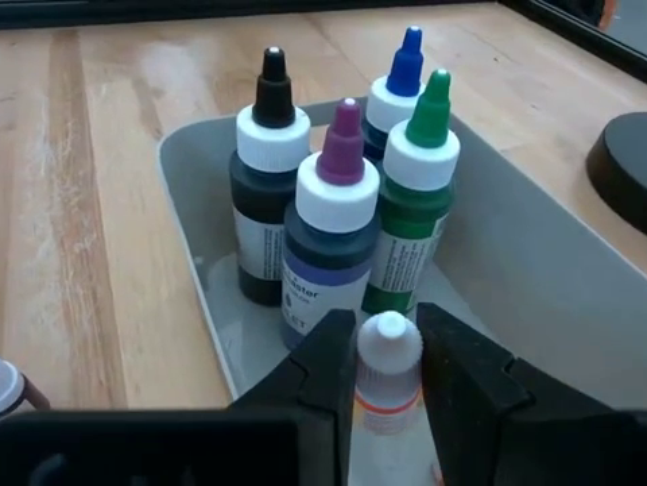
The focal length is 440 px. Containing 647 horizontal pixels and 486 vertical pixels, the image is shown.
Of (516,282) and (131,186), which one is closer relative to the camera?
(516,282)

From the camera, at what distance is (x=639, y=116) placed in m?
0.339

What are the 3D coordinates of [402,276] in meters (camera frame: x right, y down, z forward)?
(0.036, 0.015, 0.196)

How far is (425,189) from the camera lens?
0.165 m

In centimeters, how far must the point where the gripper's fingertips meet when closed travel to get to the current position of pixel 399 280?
9.2

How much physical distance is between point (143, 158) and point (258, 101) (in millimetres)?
173

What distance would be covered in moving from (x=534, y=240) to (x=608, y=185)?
16.7cm

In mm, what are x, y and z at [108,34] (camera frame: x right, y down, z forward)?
(-207, -201, 429)

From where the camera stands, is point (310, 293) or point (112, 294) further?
point (112, 294)

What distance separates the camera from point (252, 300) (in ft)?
0.735

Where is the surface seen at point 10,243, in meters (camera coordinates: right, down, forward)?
(-0.169, 0.000, 0.242)

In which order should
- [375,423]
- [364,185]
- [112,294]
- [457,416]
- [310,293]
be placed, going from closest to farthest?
[457,416]
[375,423]
[364,185]
[310,293]
[112,294]

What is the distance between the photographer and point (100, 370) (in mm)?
195

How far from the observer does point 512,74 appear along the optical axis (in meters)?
0.441

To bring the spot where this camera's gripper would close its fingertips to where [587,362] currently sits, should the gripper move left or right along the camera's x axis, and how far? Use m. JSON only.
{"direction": "right", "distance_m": 0.089}

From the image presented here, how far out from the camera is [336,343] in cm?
8.1

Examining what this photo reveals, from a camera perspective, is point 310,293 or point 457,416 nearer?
point 457,416

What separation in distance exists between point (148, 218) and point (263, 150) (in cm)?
13.0

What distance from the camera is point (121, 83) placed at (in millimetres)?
369

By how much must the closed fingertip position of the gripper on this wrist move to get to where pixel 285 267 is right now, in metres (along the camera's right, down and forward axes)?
(-0.030, -0.009, 0.063)

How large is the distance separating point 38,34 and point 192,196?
345mm

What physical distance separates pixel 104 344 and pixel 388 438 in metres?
0.134

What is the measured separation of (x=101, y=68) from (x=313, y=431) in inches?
16.62

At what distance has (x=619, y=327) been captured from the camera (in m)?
0.152

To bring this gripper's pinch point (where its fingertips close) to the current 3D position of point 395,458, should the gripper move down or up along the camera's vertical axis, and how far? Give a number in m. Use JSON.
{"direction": "down", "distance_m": 0.069}

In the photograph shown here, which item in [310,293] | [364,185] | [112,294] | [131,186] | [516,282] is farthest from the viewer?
[131,186]

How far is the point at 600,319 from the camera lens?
15.8 cm
